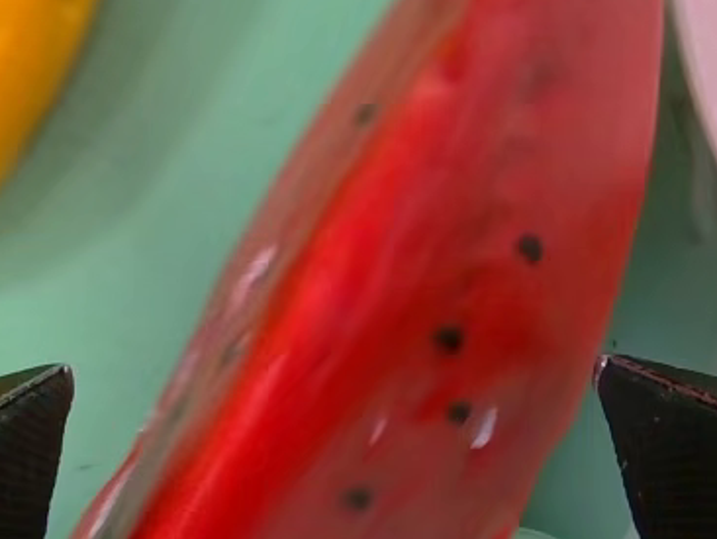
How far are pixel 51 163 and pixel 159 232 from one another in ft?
0.089

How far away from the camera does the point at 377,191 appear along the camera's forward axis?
7.0 cm

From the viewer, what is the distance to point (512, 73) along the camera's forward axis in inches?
2.97

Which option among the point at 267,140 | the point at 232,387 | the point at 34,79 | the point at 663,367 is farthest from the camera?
the point at 267,140

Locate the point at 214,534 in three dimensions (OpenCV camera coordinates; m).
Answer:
(-0.012, 0.023, 0.065)

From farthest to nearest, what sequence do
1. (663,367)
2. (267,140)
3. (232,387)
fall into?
(267,140) > (663,367) > (232,387)

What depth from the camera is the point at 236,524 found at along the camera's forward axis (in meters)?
0.066

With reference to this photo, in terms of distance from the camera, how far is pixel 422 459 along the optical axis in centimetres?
8.2

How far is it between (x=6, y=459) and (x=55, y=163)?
93 mm

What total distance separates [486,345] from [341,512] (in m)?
0.024

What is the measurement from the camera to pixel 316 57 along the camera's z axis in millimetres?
150

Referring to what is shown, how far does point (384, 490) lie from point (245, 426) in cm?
2.1

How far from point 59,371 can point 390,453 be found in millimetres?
44

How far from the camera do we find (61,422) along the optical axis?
9.2cm

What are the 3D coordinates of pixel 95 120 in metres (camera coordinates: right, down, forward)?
(-0.053, -0.030, 0.153)

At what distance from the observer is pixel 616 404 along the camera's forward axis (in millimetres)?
96

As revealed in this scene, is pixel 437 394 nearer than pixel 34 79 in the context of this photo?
Yes

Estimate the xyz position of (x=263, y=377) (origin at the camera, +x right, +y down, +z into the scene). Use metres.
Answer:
(-0.008, 0.009, 0.063)

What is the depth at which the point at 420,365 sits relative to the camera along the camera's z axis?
7.6cm

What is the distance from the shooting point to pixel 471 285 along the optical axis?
0.078 meters

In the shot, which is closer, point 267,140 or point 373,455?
point 373,455

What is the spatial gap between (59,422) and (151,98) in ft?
0.269

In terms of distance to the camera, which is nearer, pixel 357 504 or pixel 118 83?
pixel 357 504
